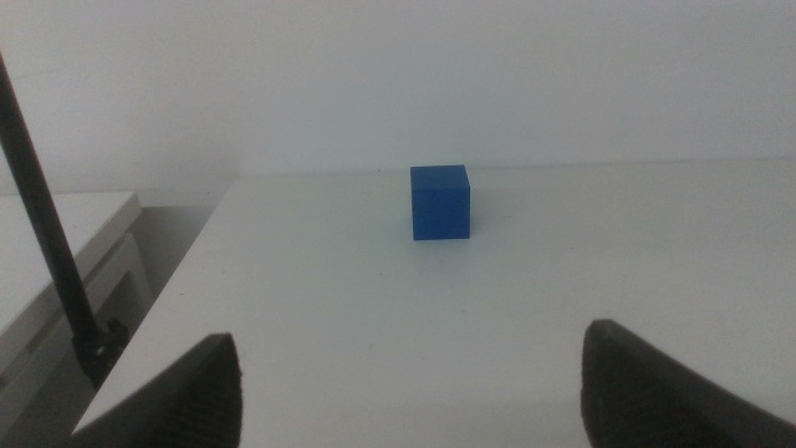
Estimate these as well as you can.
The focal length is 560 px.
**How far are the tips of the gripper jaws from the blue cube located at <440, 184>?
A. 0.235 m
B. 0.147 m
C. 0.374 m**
C

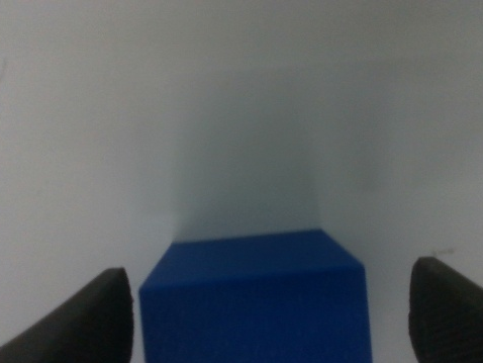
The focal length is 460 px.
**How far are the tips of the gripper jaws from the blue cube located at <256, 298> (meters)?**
0.016 m

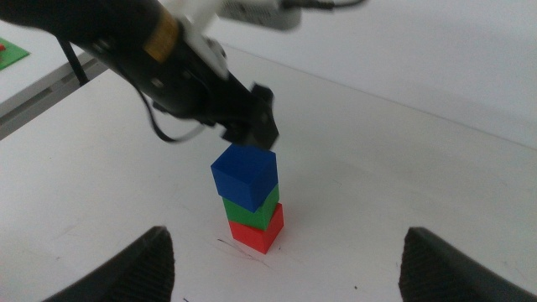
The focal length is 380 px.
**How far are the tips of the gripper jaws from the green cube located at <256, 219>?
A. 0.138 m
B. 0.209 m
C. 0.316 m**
C

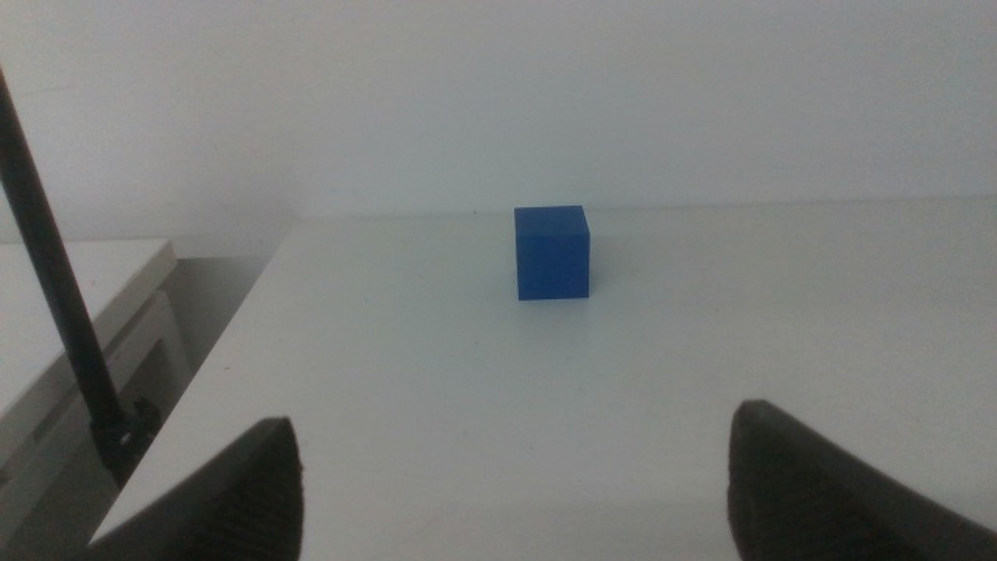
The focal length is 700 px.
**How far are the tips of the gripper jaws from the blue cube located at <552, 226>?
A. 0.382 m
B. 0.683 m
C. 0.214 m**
A

